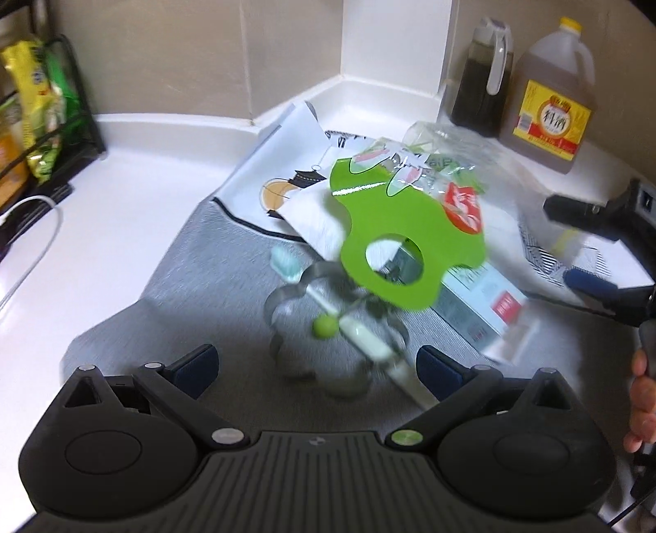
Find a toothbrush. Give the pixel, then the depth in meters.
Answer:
(352, 323), 0.181 meters

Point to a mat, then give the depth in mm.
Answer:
[213,263], 210 mm

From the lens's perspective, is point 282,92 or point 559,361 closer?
point 559,361

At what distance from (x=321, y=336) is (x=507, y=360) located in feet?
0.404

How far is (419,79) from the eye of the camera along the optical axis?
1.145 ft

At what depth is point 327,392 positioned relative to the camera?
0.160 m

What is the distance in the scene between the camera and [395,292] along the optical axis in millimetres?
160

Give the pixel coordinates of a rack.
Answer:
(83, 97)

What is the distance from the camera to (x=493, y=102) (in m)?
0.351

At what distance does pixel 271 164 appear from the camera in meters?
0.261

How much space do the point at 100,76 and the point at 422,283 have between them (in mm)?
464

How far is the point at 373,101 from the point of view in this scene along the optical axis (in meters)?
0.392

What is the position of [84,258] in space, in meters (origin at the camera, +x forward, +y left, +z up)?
(0.230, 0.227, 0.015)

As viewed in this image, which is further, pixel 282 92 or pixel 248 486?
pixel 282 92

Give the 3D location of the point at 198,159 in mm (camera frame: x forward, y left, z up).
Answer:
(309, 138, 129)

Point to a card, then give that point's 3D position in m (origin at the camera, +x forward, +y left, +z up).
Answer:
(410, 250), at (0.182, -0.055, 0.015)

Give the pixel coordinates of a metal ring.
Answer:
(286, 303)

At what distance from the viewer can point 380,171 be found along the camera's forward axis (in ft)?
0.624

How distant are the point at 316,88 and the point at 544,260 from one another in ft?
1.059

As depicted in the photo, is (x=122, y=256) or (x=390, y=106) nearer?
(x=122, y=256)

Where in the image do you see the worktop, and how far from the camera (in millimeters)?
(135, 197), 286 millimeters

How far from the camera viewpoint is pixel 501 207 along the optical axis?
0.256 m

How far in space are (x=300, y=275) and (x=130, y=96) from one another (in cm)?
33.3
